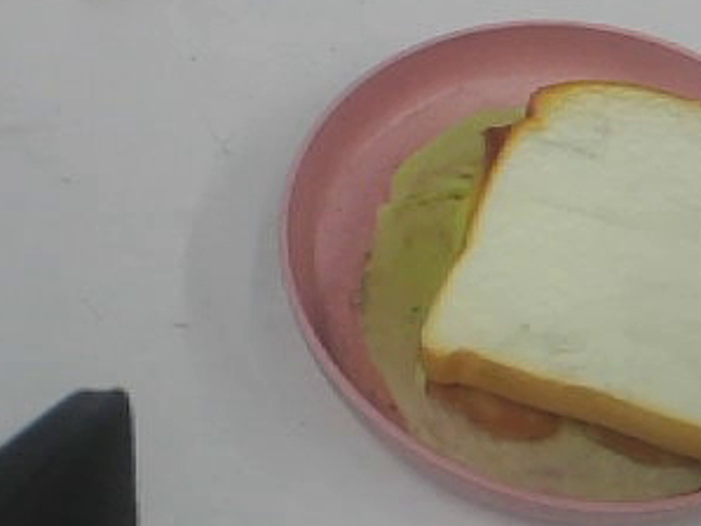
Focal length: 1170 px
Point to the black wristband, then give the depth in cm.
The camera can't see the black wristband from here.

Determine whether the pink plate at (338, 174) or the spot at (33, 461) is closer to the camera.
The spot at (33, 461) is the nearer one.

